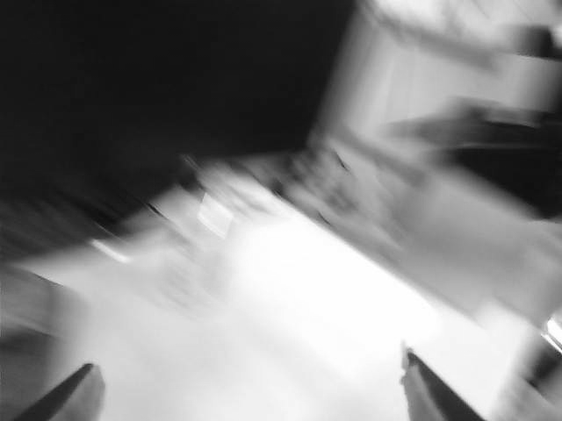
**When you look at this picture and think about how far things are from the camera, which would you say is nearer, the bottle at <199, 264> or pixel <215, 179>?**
bottle at <199, 264>

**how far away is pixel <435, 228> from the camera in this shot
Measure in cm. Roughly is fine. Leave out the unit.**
71

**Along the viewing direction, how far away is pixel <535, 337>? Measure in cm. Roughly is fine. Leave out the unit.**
65

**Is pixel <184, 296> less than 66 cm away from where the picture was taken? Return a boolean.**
True

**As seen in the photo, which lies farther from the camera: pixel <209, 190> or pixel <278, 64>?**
pixel <209, 190>

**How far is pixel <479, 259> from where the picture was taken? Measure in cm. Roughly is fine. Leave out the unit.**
67

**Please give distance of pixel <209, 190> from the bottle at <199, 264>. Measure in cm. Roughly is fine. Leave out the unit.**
31

